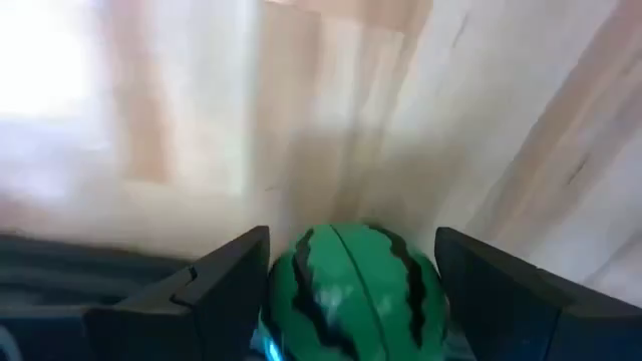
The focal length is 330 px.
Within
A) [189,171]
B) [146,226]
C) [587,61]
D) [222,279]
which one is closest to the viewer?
[222,279]

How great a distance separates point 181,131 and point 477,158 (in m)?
0.103

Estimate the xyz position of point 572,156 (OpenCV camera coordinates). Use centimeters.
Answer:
(8.6, -0.9, 11.1)

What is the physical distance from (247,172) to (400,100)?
6.1cm

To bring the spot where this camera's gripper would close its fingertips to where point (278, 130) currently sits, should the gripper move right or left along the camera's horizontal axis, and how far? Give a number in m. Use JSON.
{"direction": "left", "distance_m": 0.025}

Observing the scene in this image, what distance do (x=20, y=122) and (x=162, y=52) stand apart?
6.1 centimetres

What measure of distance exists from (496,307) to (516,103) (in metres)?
0.062

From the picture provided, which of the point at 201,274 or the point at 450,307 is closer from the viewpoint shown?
the point at 201,274

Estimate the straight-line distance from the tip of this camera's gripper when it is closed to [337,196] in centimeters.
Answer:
2.3

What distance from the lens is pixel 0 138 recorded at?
0.115 meters

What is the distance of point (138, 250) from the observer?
15.3 cm

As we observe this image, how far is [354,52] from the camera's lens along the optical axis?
91 mm

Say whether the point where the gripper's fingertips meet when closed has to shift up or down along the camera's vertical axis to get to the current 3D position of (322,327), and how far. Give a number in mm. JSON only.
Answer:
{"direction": "down", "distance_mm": 18}

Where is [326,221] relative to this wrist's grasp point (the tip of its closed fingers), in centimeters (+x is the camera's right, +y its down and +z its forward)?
(-0.9, -0.3, 2.7)

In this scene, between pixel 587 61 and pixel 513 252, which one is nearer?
pixel 587 61

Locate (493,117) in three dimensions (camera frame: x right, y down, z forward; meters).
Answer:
(0.054, -0.021, 0.103)

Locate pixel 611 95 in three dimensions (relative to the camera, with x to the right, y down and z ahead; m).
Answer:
(0.086, -0.026, 0.096)

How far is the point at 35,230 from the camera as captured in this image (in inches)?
5.79

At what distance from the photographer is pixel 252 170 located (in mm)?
121

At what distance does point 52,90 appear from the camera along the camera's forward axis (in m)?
0.102

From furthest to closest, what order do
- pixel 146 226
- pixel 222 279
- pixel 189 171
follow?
pixel 146 226
pixel 189 171
pixel 222 279

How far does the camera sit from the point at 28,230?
0.483 ft

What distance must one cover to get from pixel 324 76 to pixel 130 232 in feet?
0.371

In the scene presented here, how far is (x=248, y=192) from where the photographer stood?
0.128 m

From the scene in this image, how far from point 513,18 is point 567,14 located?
1.3 cm

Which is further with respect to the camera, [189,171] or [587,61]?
[189,171]

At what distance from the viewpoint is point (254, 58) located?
0.309 feet
